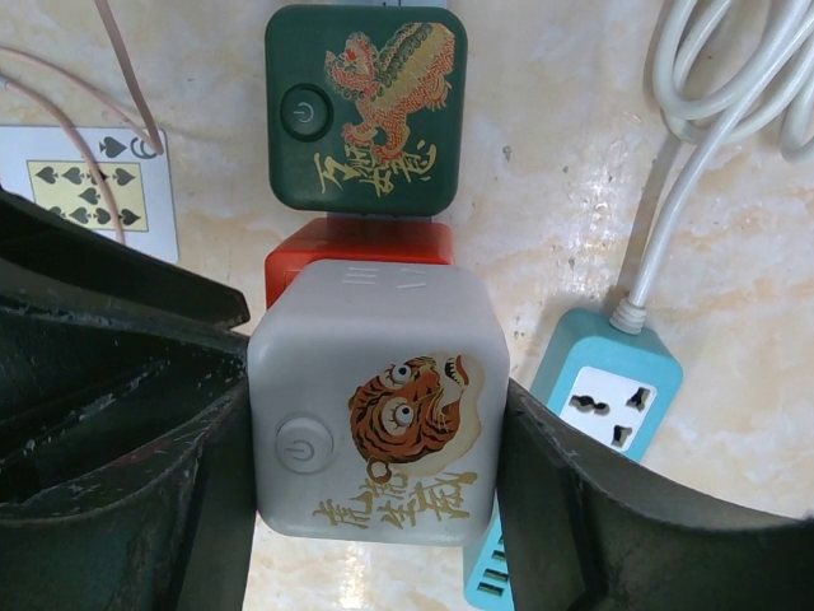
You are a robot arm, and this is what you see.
If this shot were printed on clear film and looked at from the front, would the card at 88,185 appear on the left or right of the green cube at 365,108?
left
If the green cube at 365,108 and the card at 88,185 were towed in a line straight toward the camera, would the card at 88,185 be in front?
no
If the card at 88,185 were nudged slightly to the left in the image, would the gap between it and the green cube at 365,108 in the photo shrink?
no
Someone ordered these by distance from the lens, farthest first: the green cube at 365,108, then the card at 88,185. Is that wrong or correct?
wrong
